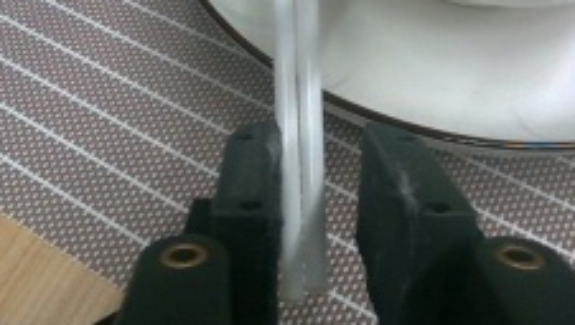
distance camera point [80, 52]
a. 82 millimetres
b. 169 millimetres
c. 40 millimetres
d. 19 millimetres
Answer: b
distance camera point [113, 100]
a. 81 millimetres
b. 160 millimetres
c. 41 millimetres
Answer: b
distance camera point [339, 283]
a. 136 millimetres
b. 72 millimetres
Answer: a
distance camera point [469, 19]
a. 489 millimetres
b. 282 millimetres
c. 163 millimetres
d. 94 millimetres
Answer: c
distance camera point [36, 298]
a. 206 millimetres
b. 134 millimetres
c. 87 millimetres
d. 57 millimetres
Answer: b
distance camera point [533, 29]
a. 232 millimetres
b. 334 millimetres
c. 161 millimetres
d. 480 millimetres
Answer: c
